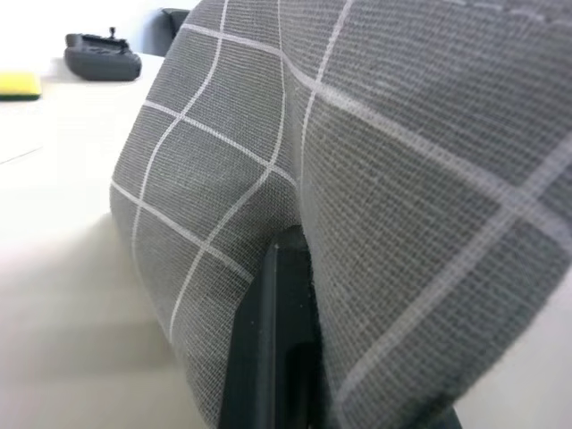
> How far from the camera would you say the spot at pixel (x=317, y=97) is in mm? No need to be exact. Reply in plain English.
It's 65 millimetres away.
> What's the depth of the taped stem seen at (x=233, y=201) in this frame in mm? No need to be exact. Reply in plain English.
I can't see the taped stem here.
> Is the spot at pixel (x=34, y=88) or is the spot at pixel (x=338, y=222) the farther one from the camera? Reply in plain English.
The spot at pixel (x=34, y=88) lies farther out.
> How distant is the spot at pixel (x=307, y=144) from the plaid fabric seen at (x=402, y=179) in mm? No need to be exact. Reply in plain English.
That's roughly 21 millimetres.
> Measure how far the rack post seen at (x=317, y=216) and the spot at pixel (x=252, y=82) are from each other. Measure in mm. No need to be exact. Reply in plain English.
I don't see any rack post in this image.
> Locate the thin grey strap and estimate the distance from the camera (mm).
I don't see the thin grey strap anywhere in the frame.
